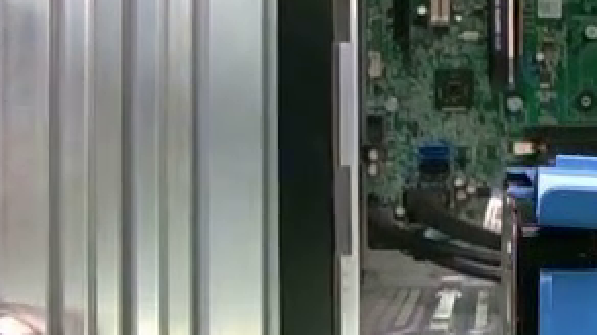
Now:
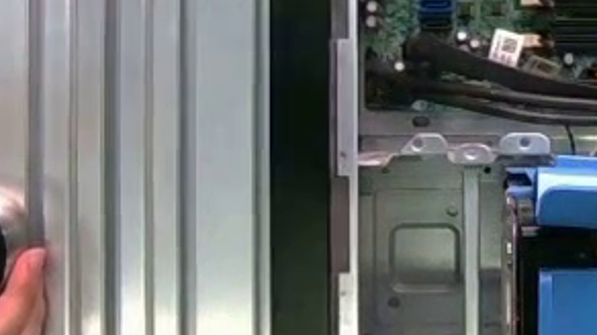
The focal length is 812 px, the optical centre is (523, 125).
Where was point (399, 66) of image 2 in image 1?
[399, 211]
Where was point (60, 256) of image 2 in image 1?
out of view
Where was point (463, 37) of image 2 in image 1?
[459, 183]
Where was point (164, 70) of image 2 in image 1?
[177, 206]
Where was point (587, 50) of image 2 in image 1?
hidden
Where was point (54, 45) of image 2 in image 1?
[73, 183]
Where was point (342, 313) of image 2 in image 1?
out of view
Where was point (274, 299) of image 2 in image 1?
out of view
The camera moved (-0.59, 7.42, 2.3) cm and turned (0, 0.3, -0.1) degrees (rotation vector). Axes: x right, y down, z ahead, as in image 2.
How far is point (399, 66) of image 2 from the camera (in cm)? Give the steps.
In image 1: (399, 211)
Lens distortion: small
Corrected for the turn = (399, 211) rotated by (0, -0.3, 0.1) degrees = (394, 211)
Disparity in y = 211 - 66 = 145 px
Pixels from centre = 211 - 125 = 86 px
Depth = (focal length * move down - pixels from centre * move ahead) / disparity = (812 * 7.42 - 86 * 2.3) / 145 = (6025.04 - 197.8) / 145 = 5827.24 / 145 = 40.2 cm
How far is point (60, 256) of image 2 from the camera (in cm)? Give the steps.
In image 1: out of view, so can't triangulate
Depth by eye ≈ 42.4 cm
